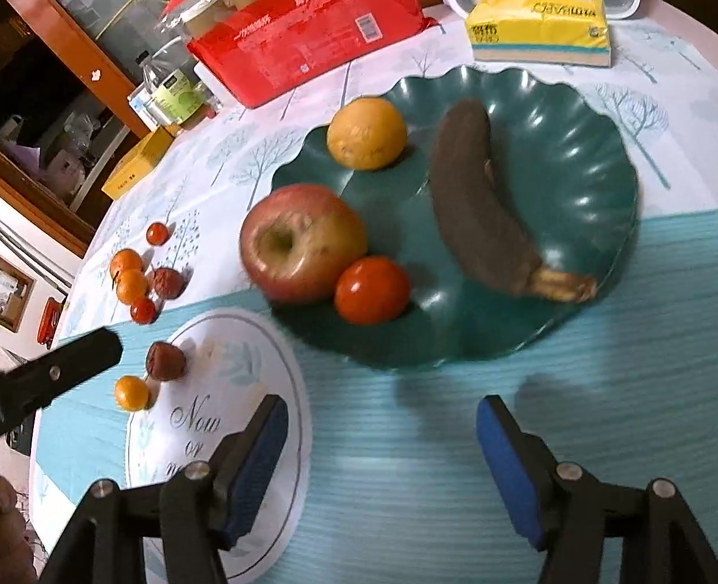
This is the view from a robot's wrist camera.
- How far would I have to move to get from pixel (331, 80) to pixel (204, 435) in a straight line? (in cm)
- 41.7 centimeters
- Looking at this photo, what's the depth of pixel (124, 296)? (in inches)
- 12.4 inches
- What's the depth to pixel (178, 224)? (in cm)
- 37.8 centimeters
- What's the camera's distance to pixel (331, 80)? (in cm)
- 39.3 centimeters
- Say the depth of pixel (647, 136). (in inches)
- 6.4 inches
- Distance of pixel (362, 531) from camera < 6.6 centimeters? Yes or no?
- No
